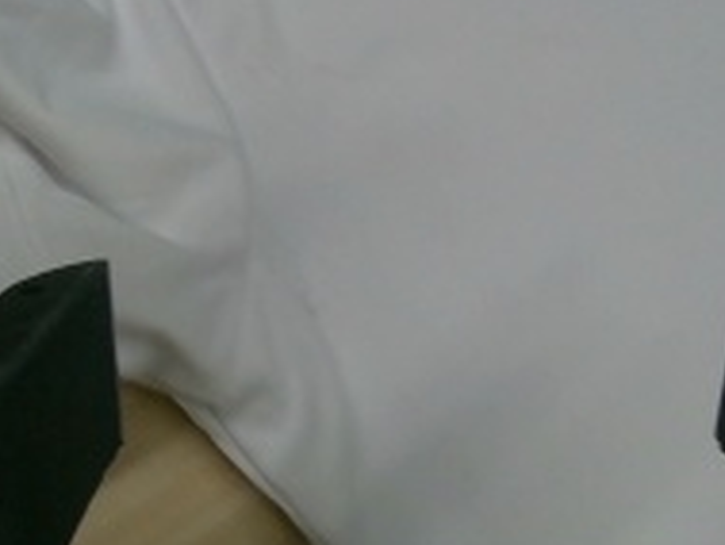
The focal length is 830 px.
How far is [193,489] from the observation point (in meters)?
0.145

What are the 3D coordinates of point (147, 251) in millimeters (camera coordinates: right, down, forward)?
(-41, -4, 159)

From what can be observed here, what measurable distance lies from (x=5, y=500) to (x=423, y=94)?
0.153m

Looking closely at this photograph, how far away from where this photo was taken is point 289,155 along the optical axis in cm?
18.3

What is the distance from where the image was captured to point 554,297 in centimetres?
18.4

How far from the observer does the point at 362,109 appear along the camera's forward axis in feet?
0.638

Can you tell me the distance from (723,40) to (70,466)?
0.227 meters

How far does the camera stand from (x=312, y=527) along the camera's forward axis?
0.147 meters

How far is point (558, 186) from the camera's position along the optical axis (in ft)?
0.655

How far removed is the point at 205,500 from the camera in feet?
0.473

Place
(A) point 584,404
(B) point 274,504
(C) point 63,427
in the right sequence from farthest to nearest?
(A) point 584,404 → (B) point 274,504 → (C) point 63,427

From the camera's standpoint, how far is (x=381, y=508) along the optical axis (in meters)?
0.152

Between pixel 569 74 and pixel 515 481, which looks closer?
pixel 515 481

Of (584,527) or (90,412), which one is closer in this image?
(90,412)

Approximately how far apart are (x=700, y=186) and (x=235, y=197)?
4.69 inches

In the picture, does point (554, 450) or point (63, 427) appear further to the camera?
point (554, 450)

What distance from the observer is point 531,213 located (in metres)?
0.194

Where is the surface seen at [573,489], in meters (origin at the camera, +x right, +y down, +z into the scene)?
(0.041, 0.042, 0.164)

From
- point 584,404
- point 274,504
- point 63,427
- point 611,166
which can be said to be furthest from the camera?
point 611,166

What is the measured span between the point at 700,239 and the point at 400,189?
0.076 meters

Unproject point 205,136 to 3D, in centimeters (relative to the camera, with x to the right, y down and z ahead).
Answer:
(-3.4, -2.9, 17.6)

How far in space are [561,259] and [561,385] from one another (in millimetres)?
31

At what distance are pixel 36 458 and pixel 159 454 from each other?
7.3 centimetres
